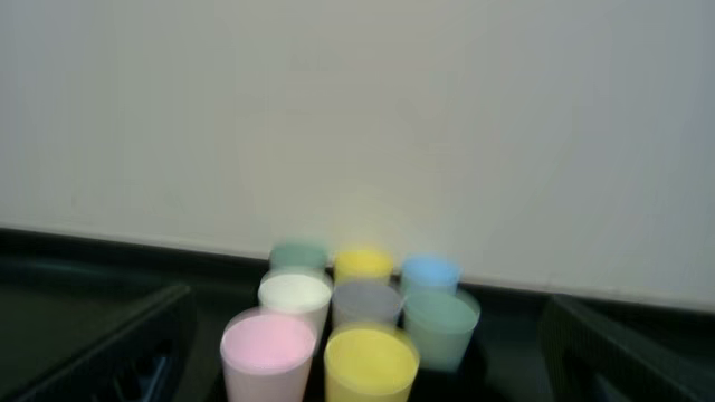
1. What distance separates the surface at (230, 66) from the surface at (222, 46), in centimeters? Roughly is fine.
3
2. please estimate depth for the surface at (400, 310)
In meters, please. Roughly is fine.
0.43
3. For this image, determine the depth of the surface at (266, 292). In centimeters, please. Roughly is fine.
43
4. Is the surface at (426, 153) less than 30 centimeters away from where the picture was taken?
no
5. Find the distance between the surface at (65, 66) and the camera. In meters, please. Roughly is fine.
0.53
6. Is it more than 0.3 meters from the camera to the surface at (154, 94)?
yes
